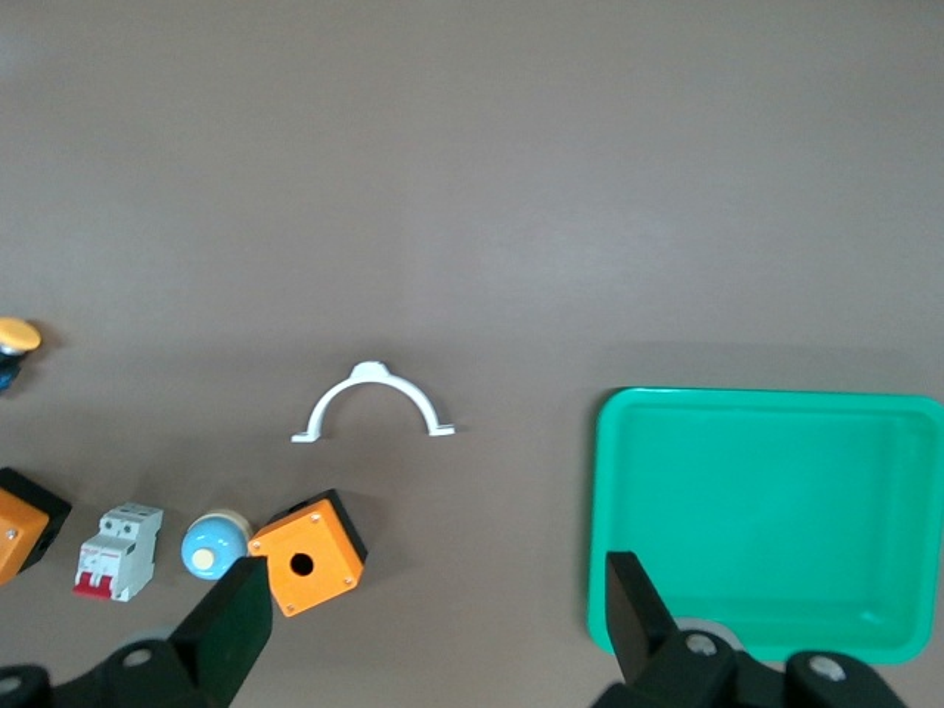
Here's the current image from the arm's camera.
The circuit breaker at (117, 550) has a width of 68 millimeters.
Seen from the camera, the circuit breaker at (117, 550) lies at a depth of 498 millimeters.
